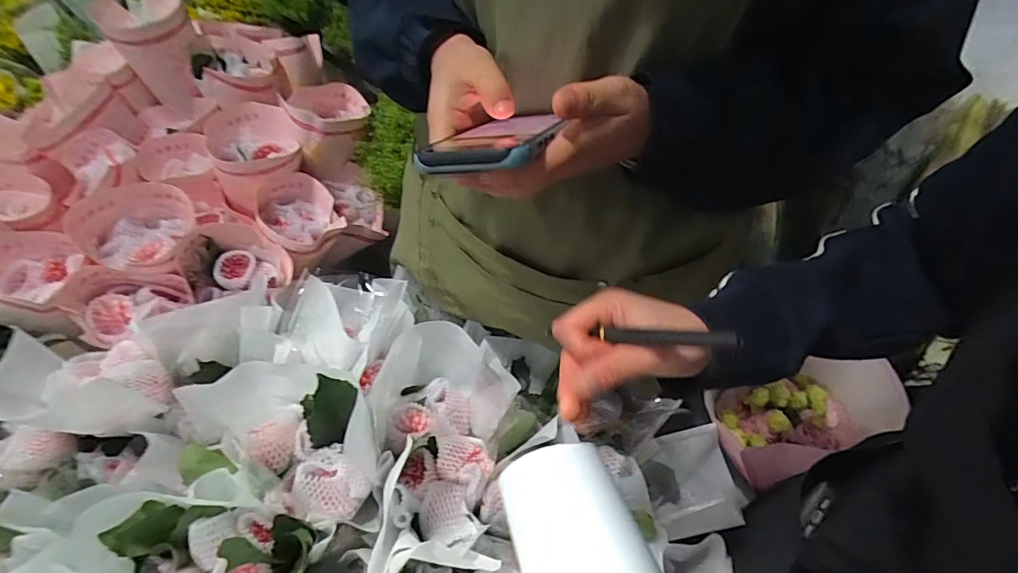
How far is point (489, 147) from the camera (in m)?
0.336
